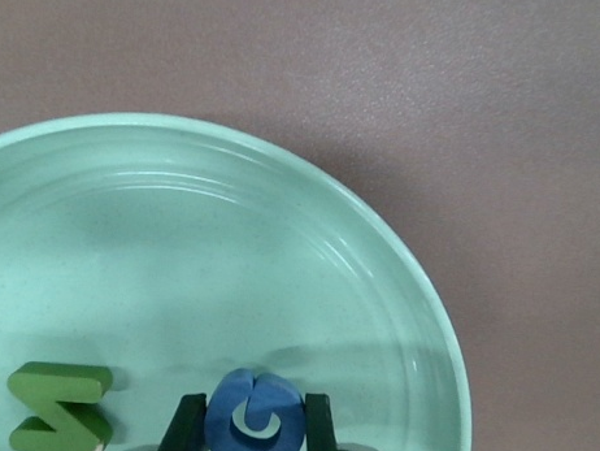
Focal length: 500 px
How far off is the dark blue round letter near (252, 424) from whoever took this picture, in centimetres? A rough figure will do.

14

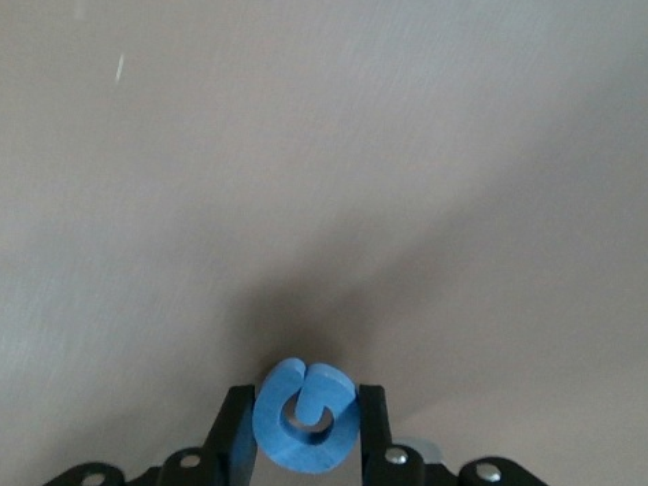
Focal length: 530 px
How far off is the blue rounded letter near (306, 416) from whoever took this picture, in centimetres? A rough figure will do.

15

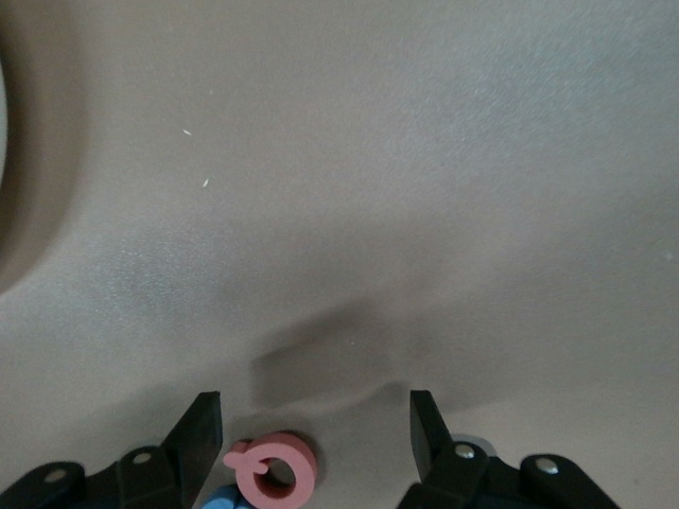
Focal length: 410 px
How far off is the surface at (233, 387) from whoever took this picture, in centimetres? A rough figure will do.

17

